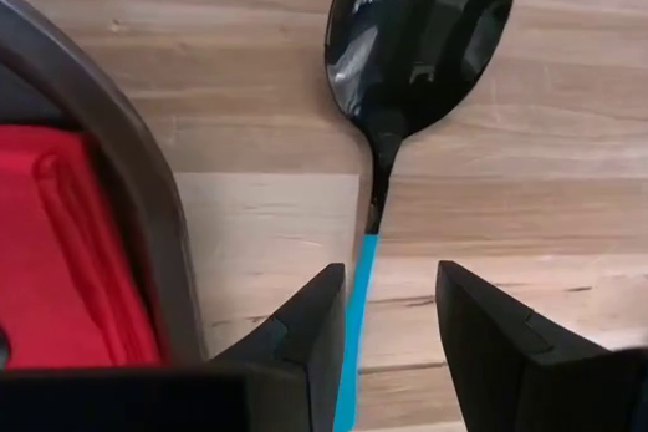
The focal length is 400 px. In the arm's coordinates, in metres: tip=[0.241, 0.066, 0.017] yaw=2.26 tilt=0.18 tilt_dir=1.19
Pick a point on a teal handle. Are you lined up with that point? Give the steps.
Teal handle: at (358, 299)
Spot straight below the gripper: (371, 219)
Offset right in the picture ≈ -0.004 m
Offset up in the picture ≈ -0.034 m
Picture right, in the arm's axes = (cos(yaw), sin(yaw)) = (cos(2.26), sin(2.26)) = (-0.636, 0.772)
Picture up, in the arm's axes = (-sin(yaw), cos(yaw)) = (-0.772, -0.636)
Move = offset right × picture right + offset up × picture up = -0.004 × (-0.636, 0.772) + (-0.034) × (-0.772, -0.636) = (0.029, 0.019) m
Target = tip + move = (0.241, 0.066) + (0.029, 0.019) = (0.270, 0.085) m
Distance to move = √(0.029² + 0.019²) = 0.035 m
Lined up (within 0.02 m)? 0.035 ≥ 0.02, so no
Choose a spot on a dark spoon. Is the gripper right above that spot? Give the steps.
Dark spoon: at (413, 32)
Spot straight below the gripper: (371, 219)
Offset right in the picture ≈ 0.008 m
Offset up in the picture ≈ 0.058 m
Picture right, in the arm's axes = (cos(yaw), sin(yaw)) = (cos(2.26), sin(2.26)) = (-0.636, 0.772)
Picture up, in the arm's axes = (-sin(yaw), cos(yaw)) = (-0.772, -0.636)
Move = offset right × picture right + offset up × picture up = 0.008 × (-0.636, 0.772) + 0.058 × (-0.772, -0.636) = (-0.050, -0.031) m
Target = tip + move = (0.241, 0.066) + (-0.050, -0.031) = (0.191, 0.035) m
Distance to move = √((-0.050)² + (-0.031)²) = 0.059 m
Lined up (within 0.02 m)? 0.059 ≥ 0.02, so no
